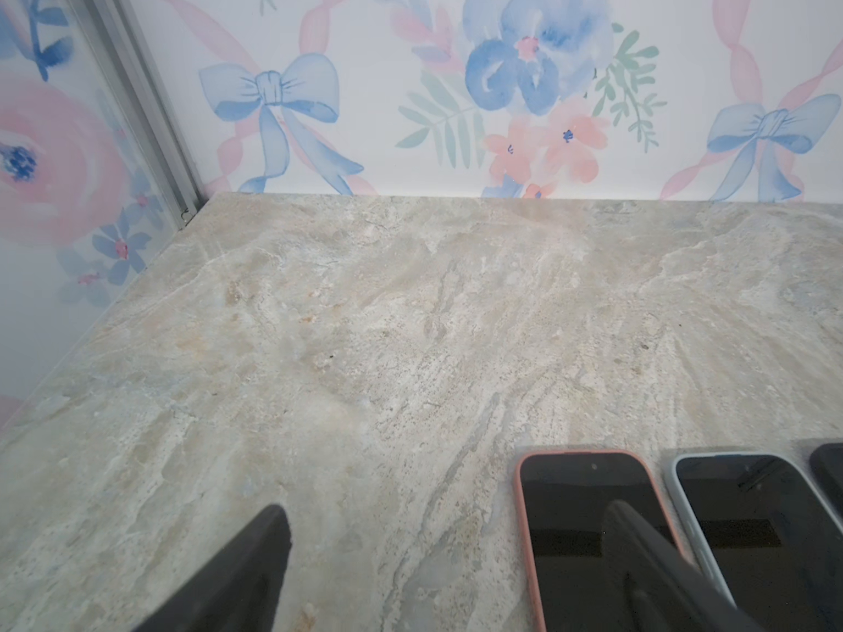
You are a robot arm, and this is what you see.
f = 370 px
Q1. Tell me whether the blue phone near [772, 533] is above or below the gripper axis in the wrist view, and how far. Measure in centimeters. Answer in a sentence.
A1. For the arm to point straight at the blue phone near [772, 533], its up/down shift in the gripper's own frame is 8.5 centimetres down.

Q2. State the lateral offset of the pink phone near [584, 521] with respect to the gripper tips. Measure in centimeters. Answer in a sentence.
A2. Lining my fingers up with the pink phone near [584, 521] takes a sideways move of 7.1 centimetres right.

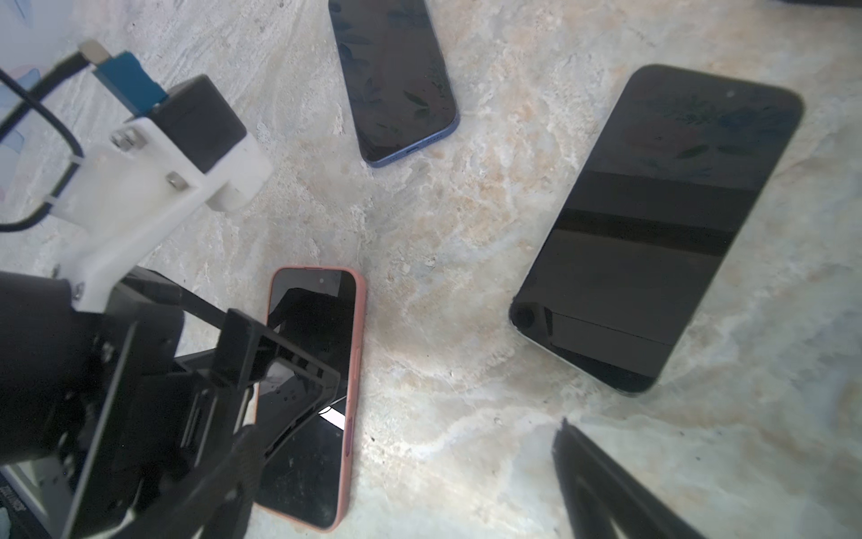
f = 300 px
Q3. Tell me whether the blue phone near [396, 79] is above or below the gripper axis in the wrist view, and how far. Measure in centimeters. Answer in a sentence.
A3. For the arm to point straight at the blue phone near [396, 79], its up/down shift in the gripper's own frame is 10.4 centimetres up.

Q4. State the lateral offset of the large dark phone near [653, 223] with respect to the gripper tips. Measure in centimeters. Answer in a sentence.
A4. Lining my fingers up with the large dark phone near [653, 223] takes a sideways move of 12.0 centimetres right.

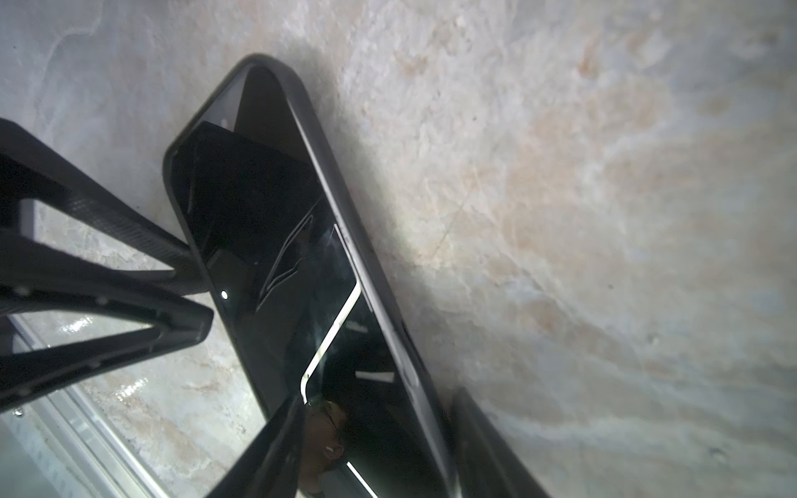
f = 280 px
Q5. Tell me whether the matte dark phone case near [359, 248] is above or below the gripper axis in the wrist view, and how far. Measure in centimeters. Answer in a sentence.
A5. For the arm to point straight at the matte dark phone case near [359, 248], its up/down shift in the gripper's own frame is 4.9 centimetres up.

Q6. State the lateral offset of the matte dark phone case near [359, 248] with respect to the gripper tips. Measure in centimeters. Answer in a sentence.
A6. Lining my fingers up with the matte dark phone case near [359, 248] takes a sideways move of 0.4 centimetres left.

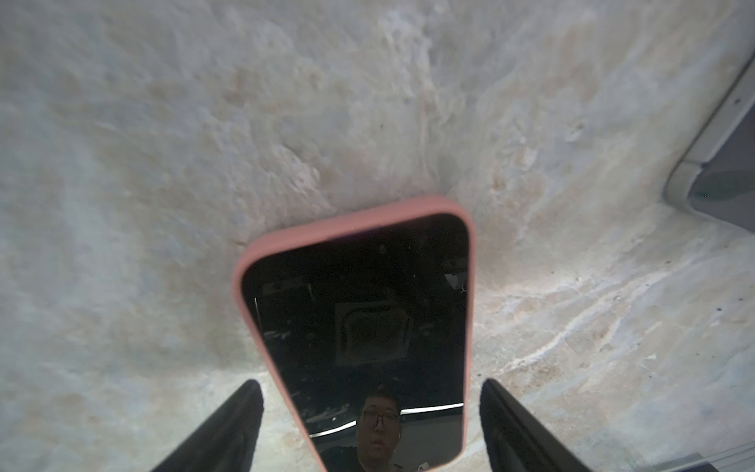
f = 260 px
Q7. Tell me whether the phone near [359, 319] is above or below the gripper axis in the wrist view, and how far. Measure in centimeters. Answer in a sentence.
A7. For the arm to point straight at the phone near [359, 319], its up/down shift in the gripper's own frame is 2.6 centimetres up.

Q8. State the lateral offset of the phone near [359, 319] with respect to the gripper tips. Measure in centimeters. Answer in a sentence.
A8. Lining my fingers up with the phone near [359, 319] takes a sideways move of 0.3 centimetres left.

